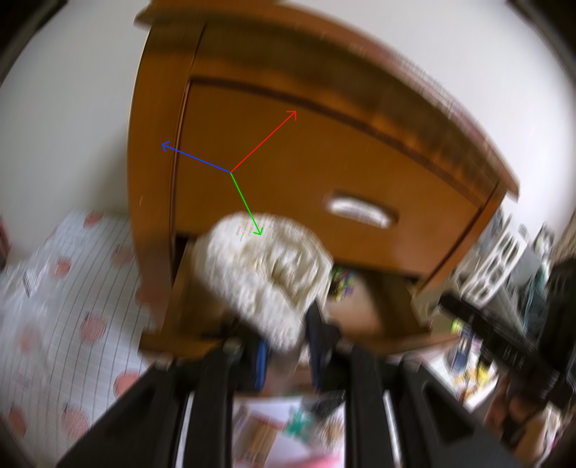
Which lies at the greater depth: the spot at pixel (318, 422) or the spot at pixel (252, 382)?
spot at pixel (318, 422)
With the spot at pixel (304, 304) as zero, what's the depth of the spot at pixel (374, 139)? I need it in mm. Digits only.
55
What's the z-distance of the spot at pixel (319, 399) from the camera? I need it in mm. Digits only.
354
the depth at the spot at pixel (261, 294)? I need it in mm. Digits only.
91
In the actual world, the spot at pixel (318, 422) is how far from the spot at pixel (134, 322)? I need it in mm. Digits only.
401
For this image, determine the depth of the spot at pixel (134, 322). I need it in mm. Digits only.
346
